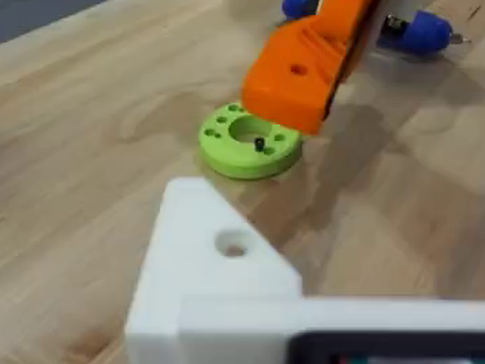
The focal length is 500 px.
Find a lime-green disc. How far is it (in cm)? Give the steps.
Pixel: (252, 148)
Edge pixels: (203, 125), (289, 167)
Apparent size = √((289 - 203)² + (167 - 125)²) = 96 px
True size ≈ 8.4 cm
Distance from the camera = focal length × true size / apparent size = 500 × 8.4 / 96 = 43.8 cm
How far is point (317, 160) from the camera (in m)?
0.429
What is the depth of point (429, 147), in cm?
44.5
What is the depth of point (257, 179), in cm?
41.0
